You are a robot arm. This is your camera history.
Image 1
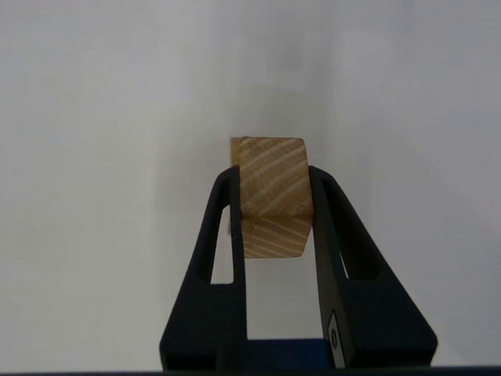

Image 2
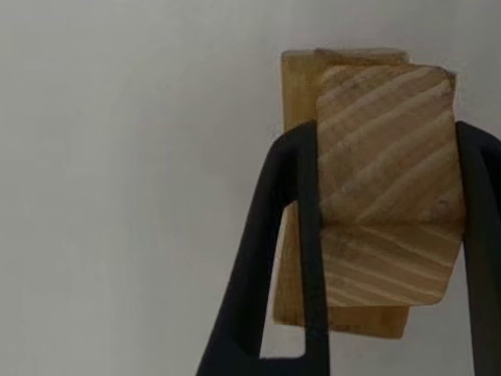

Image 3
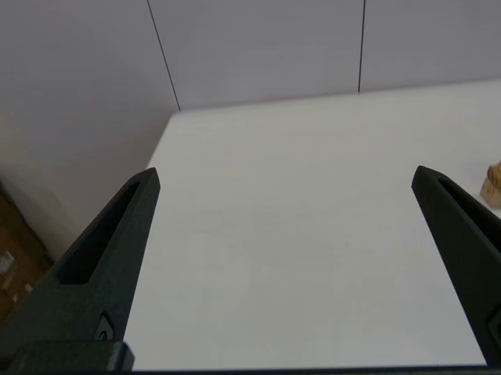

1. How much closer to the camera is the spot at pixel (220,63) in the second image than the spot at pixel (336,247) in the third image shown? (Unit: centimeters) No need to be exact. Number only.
23
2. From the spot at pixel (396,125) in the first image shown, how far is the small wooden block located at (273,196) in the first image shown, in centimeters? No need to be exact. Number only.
16
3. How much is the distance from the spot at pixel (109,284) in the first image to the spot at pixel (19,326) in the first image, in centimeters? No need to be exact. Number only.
8
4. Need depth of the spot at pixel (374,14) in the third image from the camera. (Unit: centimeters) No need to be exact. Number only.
63
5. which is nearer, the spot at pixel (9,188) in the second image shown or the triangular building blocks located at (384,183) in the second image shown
triangular building blocks located at (384,183) in the second image shown
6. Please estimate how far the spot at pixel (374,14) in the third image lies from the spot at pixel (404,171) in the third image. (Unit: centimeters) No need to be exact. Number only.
33
